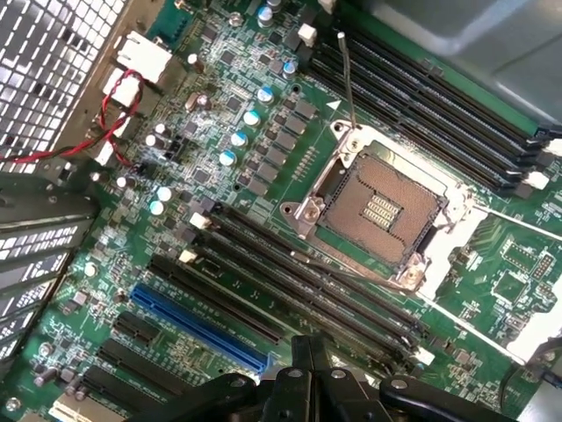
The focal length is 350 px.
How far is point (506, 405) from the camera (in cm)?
21.2
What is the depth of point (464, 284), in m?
0.208
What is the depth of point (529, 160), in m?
0.190
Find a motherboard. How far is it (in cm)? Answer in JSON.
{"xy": [264, 185], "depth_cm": 20.0}
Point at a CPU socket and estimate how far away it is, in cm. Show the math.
Pixel: (381, 207)
Opposite edges: (338, 184), (423, 238)
Apparent size = √((423 − 338)² + (238 − 184)²) = 101 px
True size ≈ 6.0 cm
Distance from the camera = focal length × true size / apparent size = 350 × 6.0 / 101 = 20.8 cm
